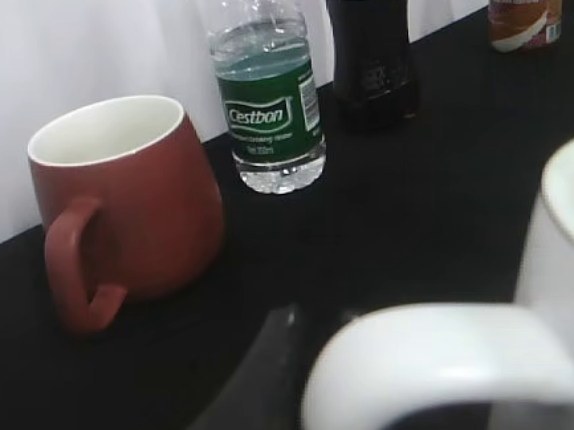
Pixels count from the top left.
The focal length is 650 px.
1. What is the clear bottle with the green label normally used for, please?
Holding drinking water
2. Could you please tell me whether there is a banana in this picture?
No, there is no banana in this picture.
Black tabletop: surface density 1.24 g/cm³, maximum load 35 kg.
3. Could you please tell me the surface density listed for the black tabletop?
The black tabletop's listed surface density is 1.24 g/cm³.
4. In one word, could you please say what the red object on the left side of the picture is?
Mug
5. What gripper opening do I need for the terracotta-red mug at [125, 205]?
Roughly 0.081 meters
